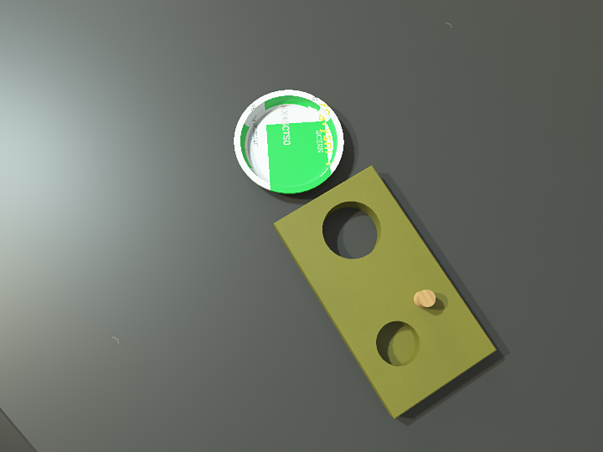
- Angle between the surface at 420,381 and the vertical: 90 degrees
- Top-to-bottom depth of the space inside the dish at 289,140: 0.6 cm
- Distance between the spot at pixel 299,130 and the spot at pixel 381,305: 9.6 cm
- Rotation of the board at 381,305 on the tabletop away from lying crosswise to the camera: 58 degrees
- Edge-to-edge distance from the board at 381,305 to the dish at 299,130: 0.5 cm
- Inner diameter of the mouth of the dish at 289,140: 4.8 cm
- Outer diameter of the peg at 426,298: 0.8 cm
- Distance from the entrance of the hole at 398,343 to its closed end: 0.9 cm
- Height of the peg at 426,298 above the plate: 0.8 cm
